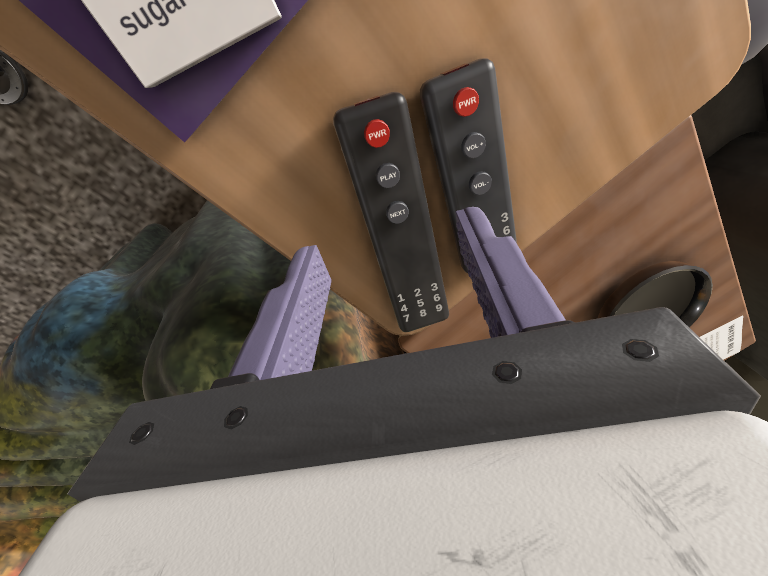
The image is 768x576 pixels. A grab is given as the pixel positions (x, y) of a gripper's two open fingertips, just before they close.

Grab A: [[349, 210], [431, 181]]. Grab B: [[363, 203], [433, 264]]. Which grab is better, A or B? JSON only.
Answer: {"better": "A", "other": "too_narrow"}

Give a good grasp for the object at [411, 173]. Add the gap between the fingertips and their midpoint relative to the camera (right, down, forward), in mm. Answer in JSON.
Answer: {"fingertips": [[357, 243], [441, 216]], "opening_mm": 69, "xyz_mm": [12, -45, 269]}

